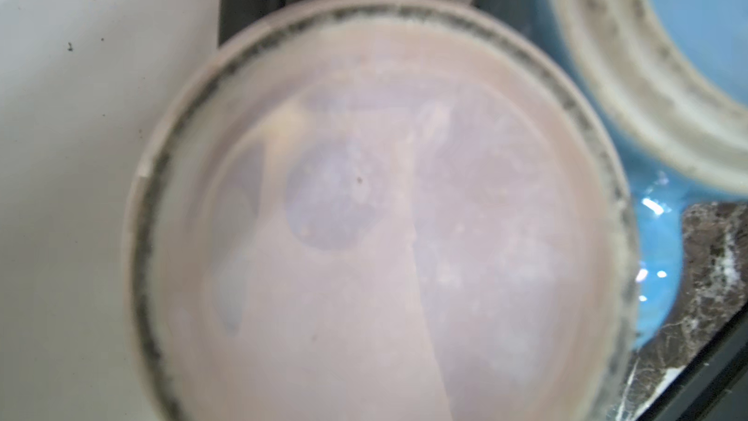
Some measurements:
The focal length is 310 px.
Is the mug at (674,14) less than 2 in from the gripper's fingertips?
no
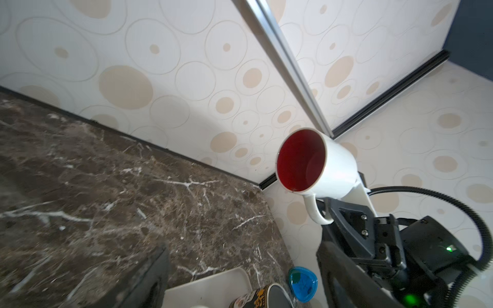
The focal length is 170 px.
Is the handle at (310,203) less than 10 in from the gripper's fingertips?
yes
